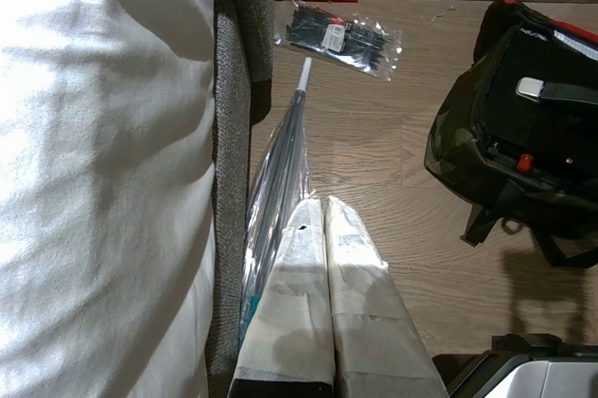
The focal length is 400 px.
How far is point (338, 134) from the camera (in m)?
0.734
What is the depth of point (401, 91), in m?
0.741
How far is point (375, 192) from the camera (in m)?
0.715
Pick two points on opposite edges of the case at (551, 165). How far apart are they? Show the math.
Physical size ≈ 35.8 cm
Edges: (542, 251), (568, 24)
Apparent size = √((568 - 542)² + (251 - 24)²) = 228 px
